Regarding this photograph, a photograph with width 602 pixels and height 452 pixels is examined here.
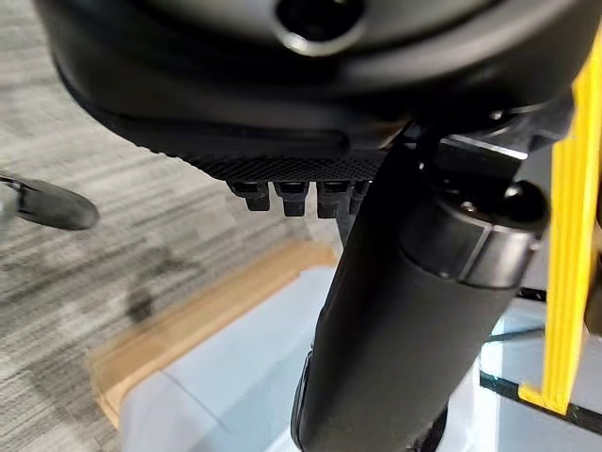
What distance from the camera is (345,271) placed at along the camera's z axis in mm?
72

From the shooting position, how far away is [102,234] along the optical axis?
0.52m

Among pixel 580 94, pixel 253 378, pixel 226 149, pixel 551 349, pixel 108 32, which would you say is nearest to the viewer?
pixel 108 32

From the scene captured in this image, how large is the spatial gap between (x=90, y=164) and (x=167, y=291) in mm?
277

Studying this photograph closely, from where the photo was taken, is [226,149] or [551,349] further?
[551,349]

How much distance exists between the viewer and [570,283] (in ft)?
1.68

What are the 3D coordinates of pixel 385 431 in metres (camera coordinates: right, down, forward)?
(0.019, 0.055, 0.081)

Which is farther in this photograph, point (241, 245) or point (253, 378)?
point (241, 245)

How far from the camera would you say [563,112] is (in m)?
0.05

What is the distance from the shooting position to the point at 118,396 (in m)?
0.40

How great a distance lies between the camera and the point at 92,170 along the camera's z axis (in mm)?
502

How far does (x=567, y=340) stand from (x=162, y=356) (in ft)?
2.43

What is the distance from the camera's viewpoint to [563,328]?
1.808 feet

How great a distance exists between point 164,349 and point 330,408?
0.47 m

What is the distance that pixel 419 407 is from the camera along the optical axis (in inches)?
2.96

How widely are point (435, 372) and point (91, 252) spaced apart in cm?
62.2

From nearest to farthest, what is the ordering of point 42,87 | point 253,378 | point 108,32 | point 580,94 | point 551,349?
point 108,32 < point 253,378 < point 580,94 < point 42,87 < point 551,349

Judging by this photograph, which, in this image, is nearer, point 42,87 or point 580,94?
point 580,94

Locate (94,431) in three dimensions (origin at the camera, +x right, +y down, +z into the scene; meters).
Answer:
(-0.427, 0.373, 0.536)

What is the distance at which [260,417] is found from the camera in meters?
0.28

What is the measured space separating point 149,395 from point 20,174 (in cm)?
40.2

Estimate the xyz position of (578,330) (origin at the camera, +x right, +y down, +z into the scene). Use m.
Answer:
(0.508, 0.180, 0.550)

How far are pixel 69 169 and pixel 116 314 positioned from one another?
274 mm
